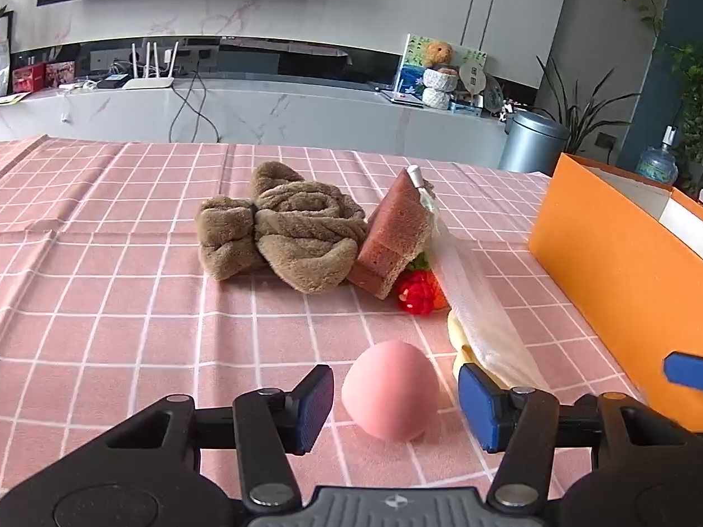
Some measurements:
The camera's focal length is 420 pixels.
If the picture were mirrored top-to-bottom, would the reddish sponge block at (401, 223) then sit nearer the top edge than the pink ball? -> No.
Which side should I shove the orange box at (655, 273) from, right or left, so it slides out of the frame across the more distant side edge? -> Right.
